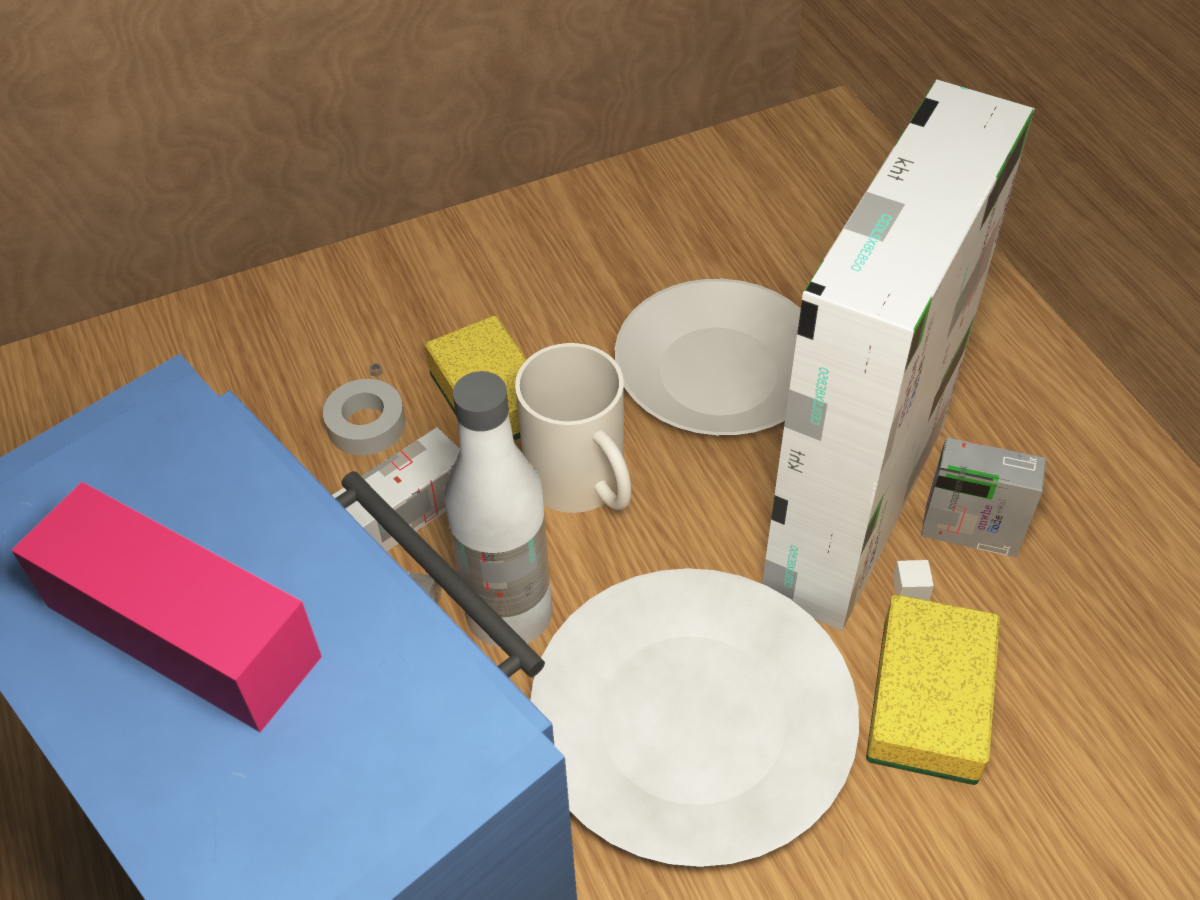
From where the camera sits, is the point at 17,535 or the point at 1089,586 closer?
the point at 17,535

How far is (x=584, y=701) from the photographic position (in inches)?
34.79

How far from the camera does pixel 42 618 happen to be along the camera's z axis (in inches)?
24.10

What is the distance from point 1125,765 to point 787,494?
27.6 cm

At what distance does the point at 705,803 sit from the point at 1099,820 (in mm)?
242

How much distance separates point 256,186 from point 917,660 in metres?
0.73

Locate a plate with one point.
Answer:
(698, 716)

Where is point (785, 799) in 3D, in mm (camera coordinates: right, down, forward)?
(114, 215, 836)

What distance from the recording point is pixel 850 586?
878 mm

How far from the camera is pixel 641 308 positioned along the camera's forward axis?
3.545ft

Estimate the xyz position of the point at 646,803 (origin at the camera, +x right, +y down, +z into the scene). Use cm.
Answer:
(2.9, 21.9, 84.1)

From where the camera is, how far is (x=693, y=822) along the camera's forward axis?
2.724 feet

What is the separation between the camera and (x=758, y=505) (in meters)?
0.99

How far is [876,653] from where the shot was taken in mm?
911

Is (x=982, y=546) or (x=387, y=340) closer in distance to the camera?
(x=982, y=546)

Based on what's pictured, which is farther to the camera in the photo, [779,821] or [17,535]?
[779,821]

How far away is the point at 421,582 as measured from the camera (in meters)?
0.91

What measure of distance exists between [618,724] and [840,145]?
61.4 centimetres
